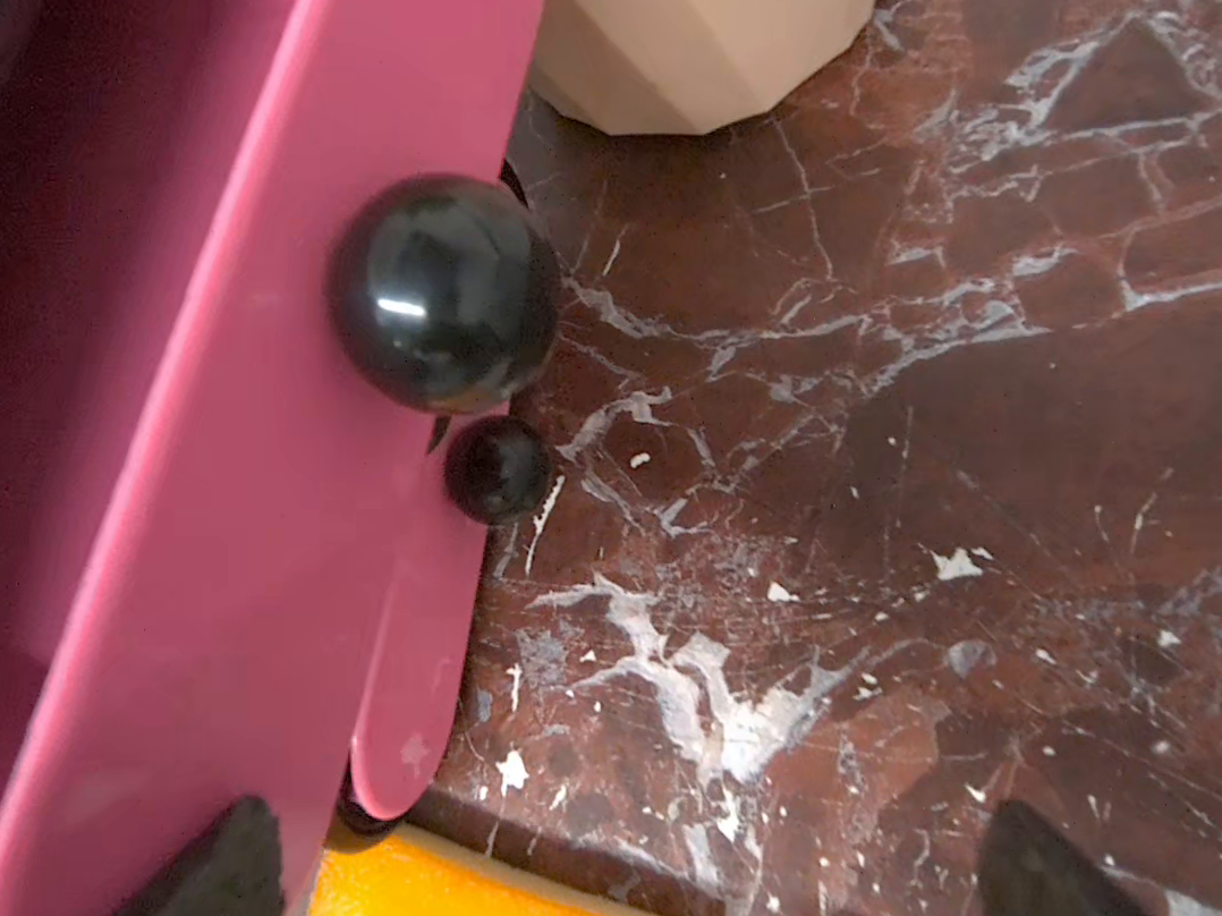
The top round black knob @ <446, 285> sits 4 in from the camera.
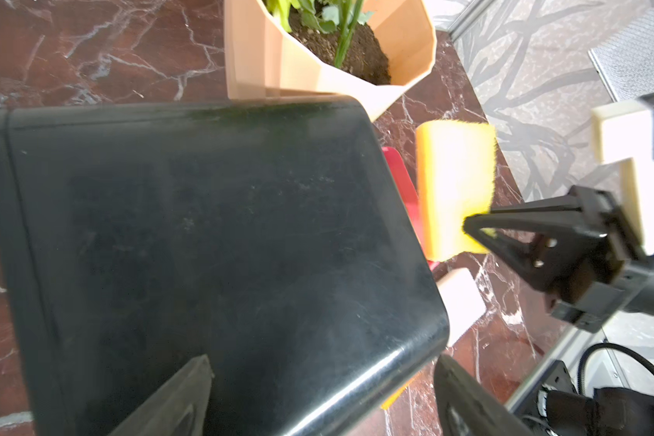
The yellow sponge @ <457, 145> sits 9 in from the camera.
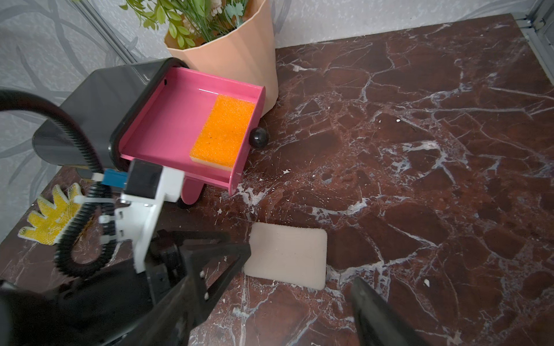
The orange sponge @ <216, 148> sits 11 in from the camera.
